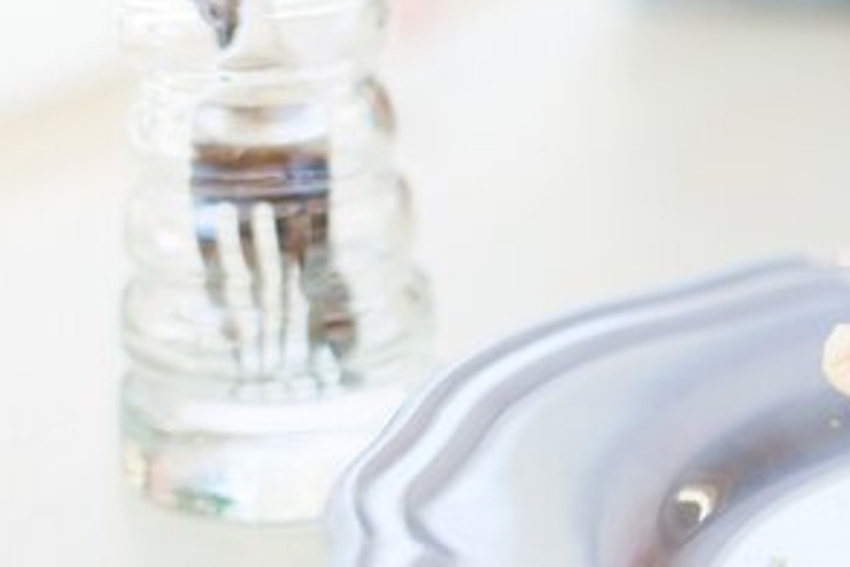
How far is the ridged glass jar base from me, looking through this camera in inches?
20.4

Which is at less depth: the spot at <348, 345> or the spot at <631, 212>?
spot at <348, 345>

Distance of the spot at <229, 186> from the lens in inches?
20.5

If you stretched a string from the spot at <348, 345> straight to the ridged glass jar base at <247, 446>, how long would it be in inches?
1.1

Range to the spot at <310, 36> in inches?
20.8

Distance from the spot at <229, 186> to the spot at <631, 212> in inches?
6.9

